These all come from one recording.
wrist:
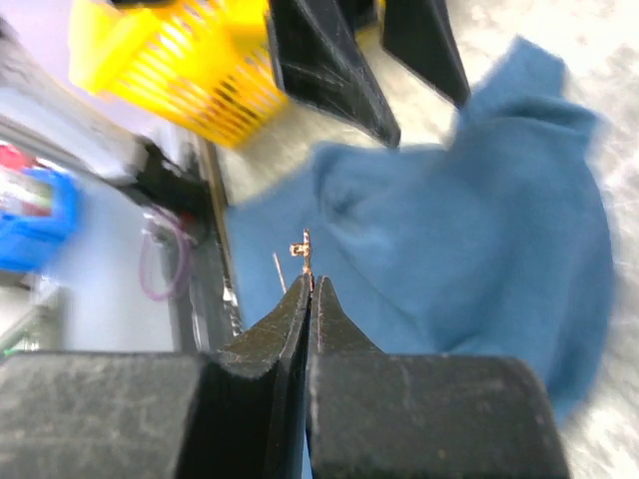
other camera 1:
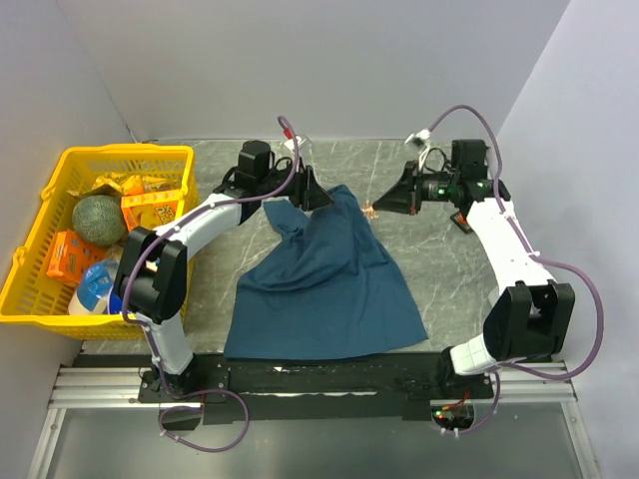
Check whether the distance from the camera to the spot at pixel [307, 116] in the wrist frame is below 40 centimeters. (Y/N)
N
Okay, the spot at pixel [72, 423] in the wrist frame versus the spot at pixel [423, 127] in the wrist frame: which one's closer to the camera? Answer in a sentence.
Comparing the spot at pixel [72, 423] in the wrist frame with the spot at pixel [423, 127] in the wrist frame, the nearer to the camera is the spot at pixel [72, 423] in the wrist frame.
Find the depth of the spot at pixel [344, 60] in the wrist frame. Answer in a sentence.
The camera sees the spot at pixel [344, 60] in the wrist frame at a depth of 19.2 centimeters.
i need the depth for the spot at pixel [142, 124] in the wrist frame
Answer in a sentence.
Measured from the camera, the spot at pixel [142, 124] in the wrist frame is 86.7 centimeters away.
